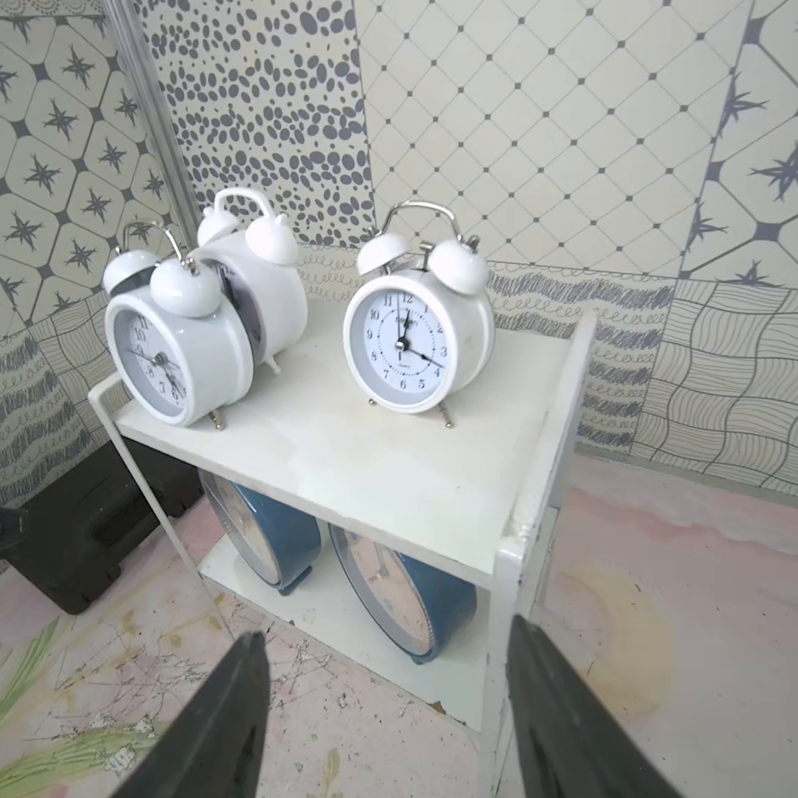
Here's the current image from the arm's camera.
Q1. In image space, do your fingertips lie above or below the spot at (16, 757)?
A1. above

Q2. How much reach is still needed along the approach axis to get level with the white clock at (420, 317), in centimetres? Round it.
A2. roughly 17 cm

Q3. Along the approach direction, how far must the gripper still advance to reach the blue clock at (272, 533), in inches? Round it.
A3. roughly 7 in

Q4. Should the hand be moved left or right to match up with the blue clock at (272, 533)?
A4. left

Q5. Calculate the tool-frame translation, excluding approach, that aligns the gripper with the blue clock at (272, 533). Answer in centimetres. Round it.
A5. left: 8 cm, then down: 14 cm

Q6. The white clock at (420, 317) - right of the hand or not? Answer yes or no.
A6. yes

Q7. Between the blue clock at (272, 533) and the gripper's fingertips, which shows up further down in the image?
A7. the gripper's fingertips

